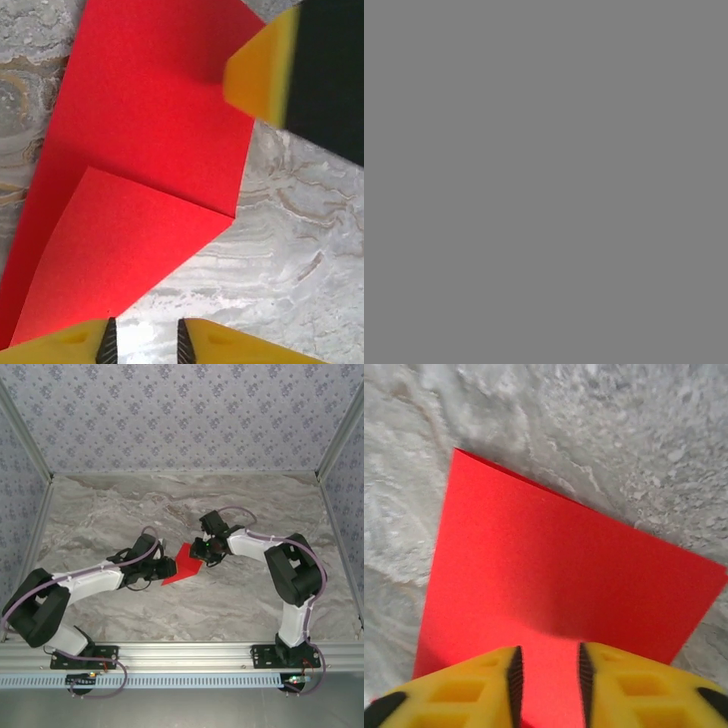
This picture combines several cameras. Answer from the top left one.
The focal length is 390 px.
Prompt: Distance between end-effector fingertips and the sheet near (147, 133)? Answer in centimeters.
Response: 8.4cm

